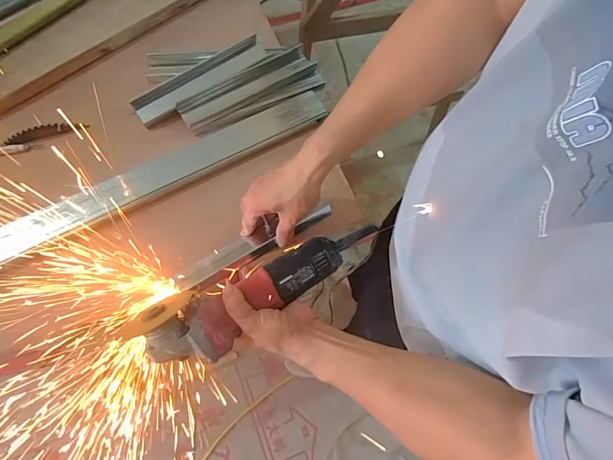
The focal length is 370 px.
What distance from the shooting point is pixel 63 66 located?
567mm

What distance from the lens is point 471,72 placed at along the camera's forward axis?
365 millimetres

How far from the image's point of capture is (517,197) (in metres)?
0.258

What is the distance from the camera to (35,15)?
1.858ft

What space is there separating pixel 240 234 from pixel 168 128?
211mm

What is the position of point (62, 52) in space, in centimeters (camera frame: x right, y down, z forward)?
(-38.6, -28.0, 56.9)

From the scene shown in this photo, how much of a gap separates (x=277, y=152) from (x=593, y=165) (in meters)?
0.439

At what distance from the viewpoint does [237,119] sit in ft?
1.930

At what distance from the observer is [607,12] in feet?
0.673

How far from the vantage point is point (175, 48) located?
0.635 meters

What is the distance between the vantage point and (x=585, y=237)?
0.656 feet

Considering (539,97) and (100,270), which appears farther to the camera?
(100,270)

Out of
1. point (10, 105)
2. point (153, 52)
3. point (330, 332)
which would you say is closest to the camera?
point (330, 332)

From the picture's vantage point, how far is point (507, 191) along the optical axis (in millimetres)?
266

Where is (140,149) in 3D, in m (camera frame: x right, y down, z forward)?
(-0.257, -0.124, 0.560)

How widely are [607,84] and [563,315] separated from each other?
0.398 feet

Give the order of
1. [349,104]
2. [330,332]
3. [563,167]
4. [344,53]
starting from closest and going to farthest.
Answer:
[563,167] < [349,104] < [330,332] < [344,53]

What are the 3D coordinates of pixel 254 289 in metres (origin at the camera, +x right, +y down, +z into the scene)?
(-0.065, 0.074, 0.461)

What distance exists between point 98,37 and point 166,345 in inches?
19.97

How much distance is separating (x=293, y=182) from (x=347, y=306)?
2.839 feet

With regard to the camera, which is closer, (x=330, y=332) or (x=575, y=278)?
(x=575, y=278)

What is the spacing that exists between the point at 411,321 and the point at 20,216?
21.54 inches
